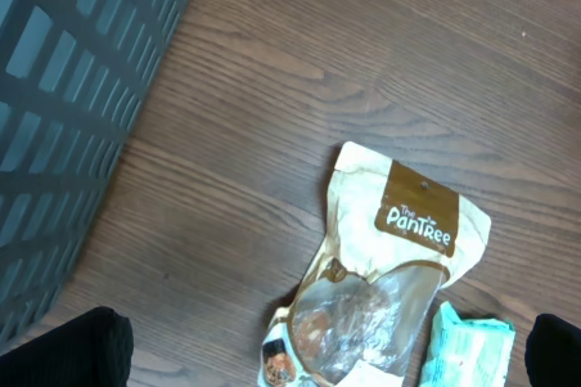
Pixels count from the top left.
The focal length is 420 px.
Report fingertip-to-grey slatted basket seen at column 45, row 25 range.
0.163 m
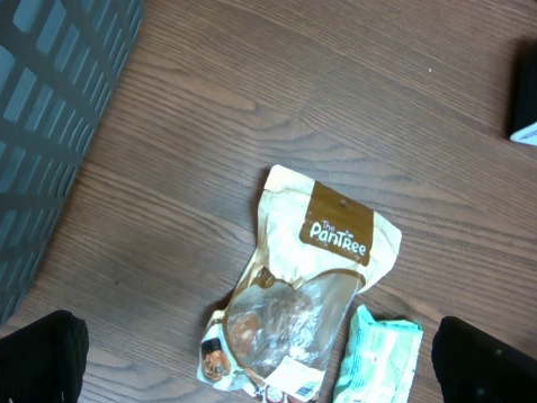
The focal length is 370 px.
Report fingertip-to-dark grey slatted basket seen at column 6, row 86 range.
0.162 m
